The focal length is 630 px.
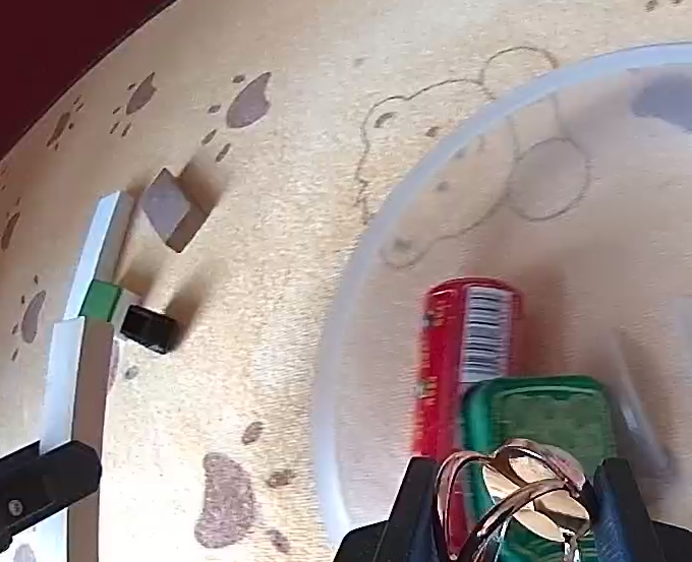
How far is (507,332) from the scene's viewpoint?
0.192 m

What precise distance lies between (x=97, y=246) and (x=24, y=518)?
249mm

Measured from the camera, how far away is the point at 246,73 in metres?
0.401

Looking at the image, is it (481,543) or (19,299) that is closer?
(481,543)

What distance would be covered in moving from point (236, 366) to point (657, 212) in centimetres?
19.5

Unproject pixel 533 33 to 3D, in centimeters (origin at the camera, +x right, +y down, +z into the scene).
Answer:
(8.2, -11.8, 27.0)

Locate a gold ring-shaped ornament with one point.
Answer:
[515,528]

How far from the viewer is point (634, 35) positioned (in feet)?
0.777

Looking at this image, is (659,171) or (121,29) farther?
(121,29)

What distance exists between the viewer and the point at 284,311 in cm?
28.6

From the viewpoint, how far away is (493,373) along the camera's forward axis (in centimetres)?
18.6

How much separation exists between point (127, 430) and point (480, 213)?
0.222m

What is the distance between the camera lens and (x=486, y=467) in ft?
0.383

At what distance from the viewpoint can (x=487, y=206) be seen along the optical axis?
0.243m

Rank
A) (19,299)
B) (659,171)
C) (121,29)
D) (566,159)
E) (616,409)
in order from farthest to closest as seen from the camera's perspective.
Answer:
(121,29) > (19,299) > (566,159) > (659,171) > (616,409)

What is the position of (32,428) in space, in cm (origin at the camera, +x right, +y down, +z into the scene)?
(-23.0, 9.7, 40.1)

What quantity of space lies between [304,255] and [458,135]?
101 mm

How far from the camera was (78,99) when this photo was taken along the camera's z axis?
0.605m
